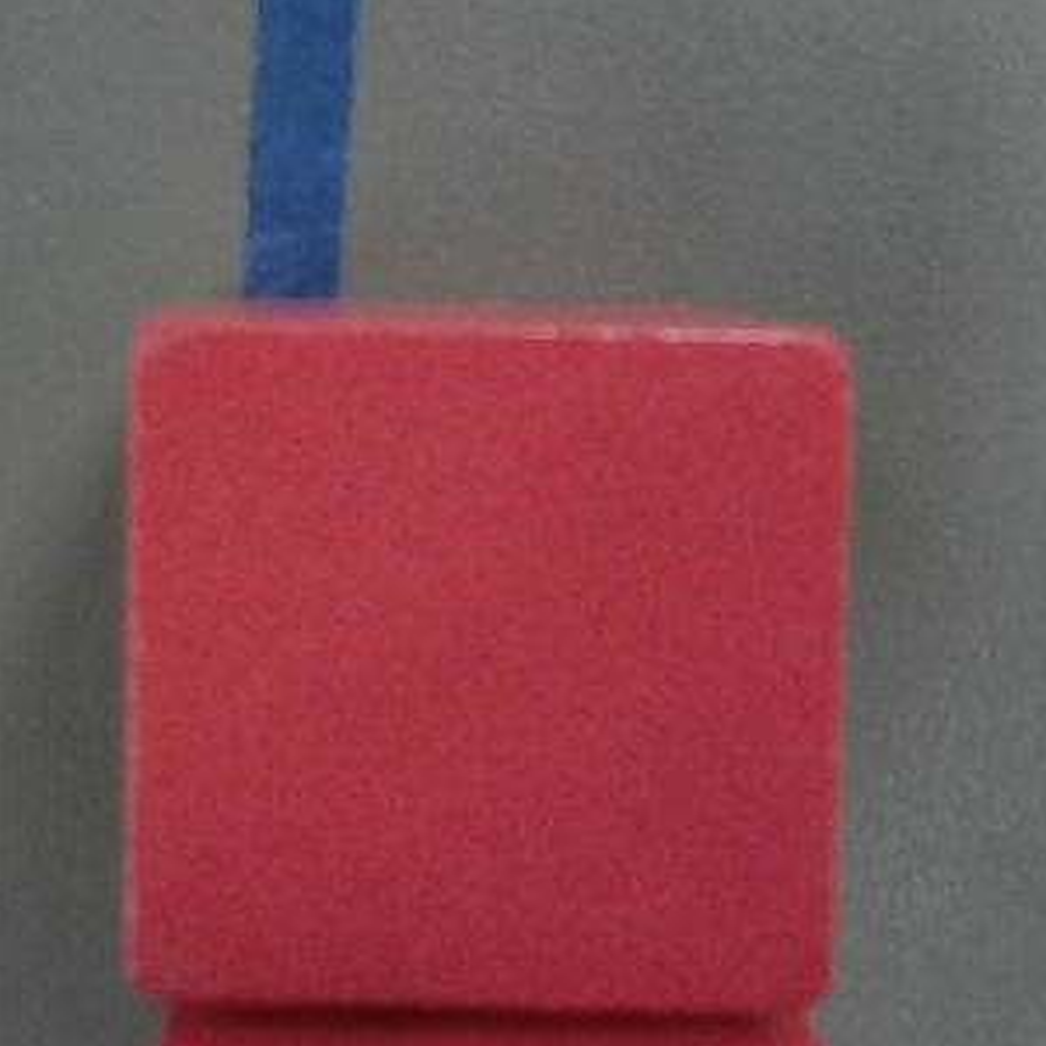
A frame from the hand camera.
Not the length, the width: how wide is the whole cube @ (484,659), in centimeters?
around 5.1 centimeters
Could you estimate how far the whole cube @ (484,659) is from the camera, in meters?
around 0.115 meters
